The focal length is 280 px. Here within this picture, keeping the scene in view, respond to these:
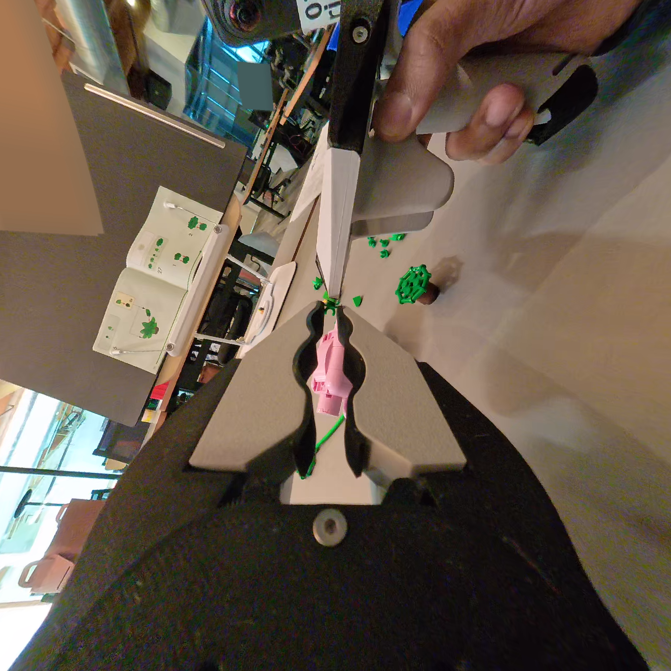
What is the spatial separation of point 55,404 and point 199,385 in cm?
414.2

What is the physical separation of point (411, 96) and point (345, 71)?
28mm

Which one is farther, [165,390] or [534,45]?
[165,390]

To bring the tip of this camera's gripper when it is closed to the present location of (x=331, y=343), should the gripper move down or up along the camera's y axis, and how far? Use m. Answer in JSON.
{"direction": "down", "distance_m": 0.020}

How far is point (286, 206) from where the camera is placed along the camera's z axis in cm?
463.4

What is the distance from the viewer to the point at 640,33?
14.4cm

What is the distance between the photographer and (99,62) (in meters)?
3.349

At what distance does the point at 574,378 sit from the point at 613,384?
0.040 feet

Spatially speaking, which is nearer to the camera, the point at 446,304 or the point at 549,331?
the point at 549,331

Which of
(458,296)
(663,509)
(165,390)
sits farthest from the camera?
(165,390)

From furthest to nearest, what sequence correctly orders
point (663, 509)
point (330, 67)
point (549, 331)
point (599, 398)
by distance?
point (330, 67) → point (549, 331) → point (599, 398) → point (663, 509)

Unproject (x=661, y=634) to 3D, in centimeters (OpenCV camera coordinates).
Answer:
(9.4, 8.6, 8.1)

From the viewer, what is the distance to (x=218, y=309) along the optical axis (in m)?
1.857

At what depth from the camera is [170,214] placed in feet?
1.405

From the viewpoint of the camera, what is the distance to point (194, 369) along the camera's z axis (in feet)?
5.640

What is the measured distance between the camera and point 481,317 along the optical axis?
16.4 centimetres

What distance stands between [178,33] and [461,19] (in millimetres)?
7333

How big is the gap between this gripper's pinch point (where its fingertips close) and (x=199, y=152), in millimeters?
439

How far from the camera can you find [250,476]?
6.3 centimetres

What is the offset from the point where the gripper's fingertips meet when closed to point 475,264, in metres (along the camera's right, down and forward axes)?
(0.090, -0.031, 0.029)

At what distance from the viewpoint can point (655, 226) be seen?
0.371 feet

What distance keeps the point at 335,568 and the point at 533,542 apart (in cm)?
3.7

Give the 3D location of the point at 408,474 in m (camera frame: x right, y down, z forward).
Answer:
(0.017, 0.032, 0.064)

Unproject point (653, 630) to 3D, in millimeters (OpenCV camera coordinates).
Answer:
(93, 86, 82)

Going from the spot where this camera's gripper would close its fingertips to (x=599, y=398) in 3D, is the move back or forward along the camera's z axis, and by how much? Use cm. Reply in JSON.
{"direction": "back", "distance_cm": 4.3}

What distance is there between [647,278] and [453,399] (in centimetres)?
10.1
